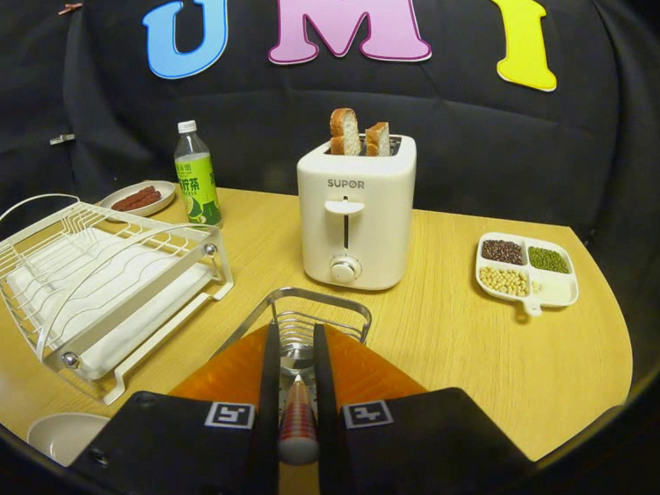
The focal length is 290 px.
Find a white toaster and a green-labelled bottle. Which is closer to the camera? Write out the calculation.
White toaster: pixel (352, 187), depth ≈ 26.0 cm
Green-labelled bottle: pixel (192, 155), depth ≈ 42.9 cm
Depths: 26.0 < 42.9
Answer: white toaster
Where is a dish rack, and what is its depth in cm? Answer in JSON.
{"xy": [106, 273], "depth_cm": 35.3}
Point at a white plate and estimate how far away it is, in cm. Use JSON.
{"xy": [165, 199], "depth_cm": 60.5}
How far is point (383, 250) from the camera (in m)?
0.287
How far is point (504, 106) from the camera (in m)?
0.447
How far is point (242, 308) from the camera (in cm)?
31.6
